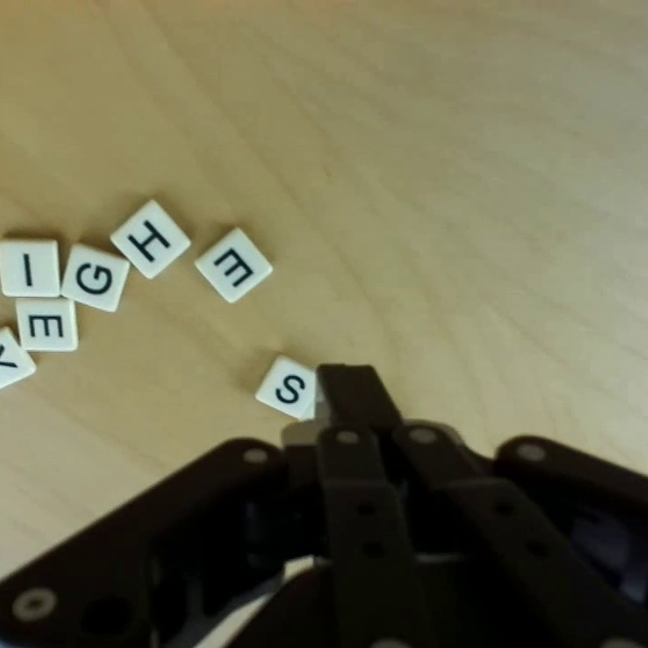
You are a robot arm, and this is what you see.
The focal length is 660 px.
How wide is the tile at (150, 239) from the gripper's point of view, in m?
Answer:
I'd estimate 0.019m.
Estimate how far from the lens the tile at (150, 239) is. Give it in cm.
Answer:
Roughly 20.9cm from the viewpoint.
